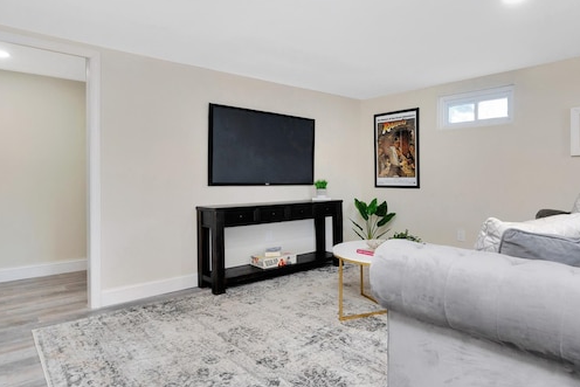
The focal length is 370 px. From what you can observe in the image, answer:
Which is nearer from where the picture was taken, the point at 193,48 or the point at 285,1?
the point at 285,1

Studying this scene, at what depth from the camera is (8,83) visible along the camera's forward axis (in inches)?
159

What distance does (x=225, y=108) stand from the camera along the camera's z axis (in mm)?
3962

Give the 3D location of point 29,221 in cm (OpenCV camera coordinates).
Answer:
(-291, 31, 423)

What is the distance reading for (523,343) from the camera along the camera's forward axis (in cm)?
113

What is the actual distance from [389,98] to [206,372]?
4.20 meters

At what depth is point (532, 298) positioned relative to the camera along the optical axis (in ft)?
3.61

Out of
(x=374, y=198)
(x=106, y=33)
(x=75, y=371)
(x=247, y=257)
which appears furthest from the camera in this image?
(x=374, y=198)

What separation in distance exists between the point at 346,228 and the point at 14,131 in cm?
423

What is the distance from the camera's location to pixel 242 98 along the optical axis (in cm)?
416

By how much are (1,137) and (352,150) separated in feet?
14.0

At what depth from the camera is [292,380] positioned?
2027mm

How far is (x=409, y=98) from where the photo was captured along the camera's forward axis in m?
4.87

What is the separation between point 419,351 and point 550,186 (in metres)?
3.13

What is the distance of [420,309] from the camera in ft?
4.59

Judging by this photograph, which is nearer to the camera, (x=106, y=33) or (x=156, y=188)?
(x=106, y=33)

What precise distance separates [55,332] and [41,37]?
227cm

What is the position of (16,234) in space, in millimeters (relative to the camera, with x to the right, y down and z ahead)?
(-2993, 441, 4147)

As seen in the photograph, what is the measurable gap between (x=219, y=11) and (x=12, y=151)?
3117mm

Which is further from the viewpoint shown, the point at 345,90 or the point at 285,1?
the point at 345,90

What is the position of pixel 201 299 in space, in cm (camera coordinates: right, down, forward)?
(-79, 94, 339)

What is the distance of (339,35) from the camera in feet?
9.76

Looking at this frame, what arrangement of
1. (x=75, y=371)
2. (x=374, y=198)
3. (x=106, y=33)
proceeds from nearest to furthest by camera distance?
(x=75, y=371) → (x=106, y=33) → (x=374, y=198)
